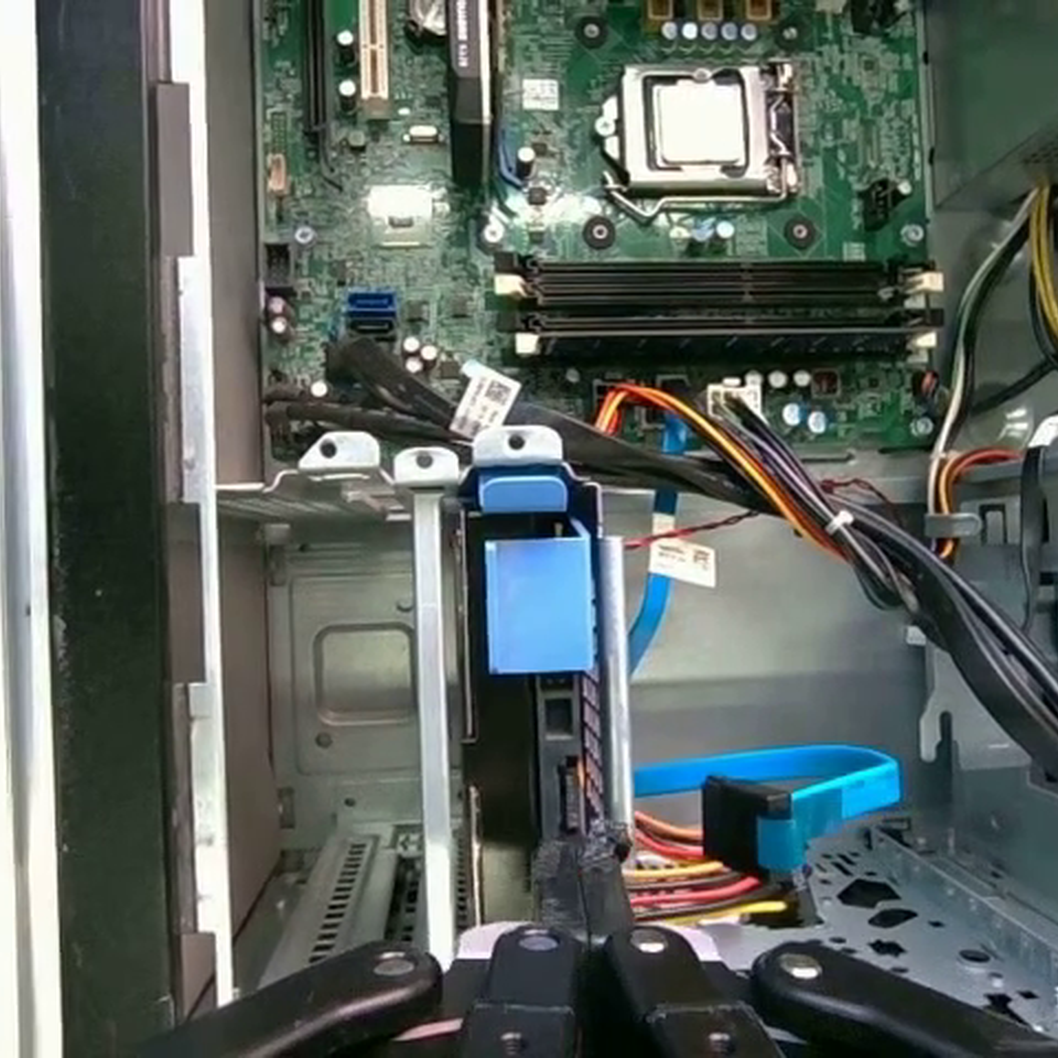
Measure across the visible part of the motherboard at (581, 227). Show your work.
True span ≈ 24.2 cm
Opposite edges: (263, 227), (926, 227)
Apparent span = 926 − 263 = 663 px
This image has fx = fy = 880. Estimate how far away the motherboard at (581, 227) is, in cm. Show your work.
Depth = focal length × true span / apparent span = 880 × 24.2 / 663 = 32.1 cm
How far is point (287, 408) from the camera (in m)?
0.270
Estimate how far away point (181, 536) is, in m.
0.153
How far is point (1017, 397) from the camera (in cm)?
33.5
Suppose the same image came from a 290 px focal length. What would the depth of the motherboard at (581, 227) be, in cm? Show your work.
Depth = focal length × true span / apparent span = 290 × 24.2 / 663 = 10.6 cm
